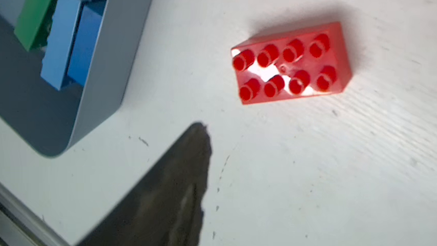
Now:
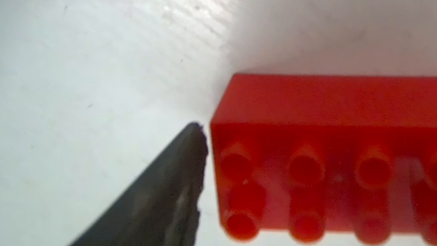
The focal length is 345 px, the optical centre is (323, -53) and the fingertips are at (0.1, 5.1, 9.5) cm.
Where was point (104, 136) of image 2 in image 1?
[198, 89]
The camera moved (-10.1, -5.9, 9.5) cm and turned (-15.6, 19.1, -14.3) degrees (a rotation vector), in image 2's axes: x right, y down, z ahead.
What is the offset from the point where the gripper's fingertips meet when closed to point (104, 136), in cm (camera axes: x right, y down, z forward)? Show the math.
Same point in image 1: (198, 89)
Lens distortion: small
Without the rotation = (198, 89) rotated by (15.6, -19.1, 14.3) degrees = (32, -48)
Shift in y = -48 - 136 = -184 px
Pixels from centre = -48 - (-53) = 5 px
Depth = (focal length * move down - pixels from centre * move ahead) / shift = (345 * (-5.9) - 5 * 9.5) / (-184) = (-2035.5 - 47.5) / (-184) = -2083 / (-184) = 11.3 cm
Right of the camera ~ -7.2 cm
Down from the camera ~ 5.8 cm
Offset = (right, down, depth) - fingertips = (-7.2, 5.8, 11.3) - (0.1, 5.1, 9.5) = (-7.3, 0.7, 1.8) cm
Between the fingers? no
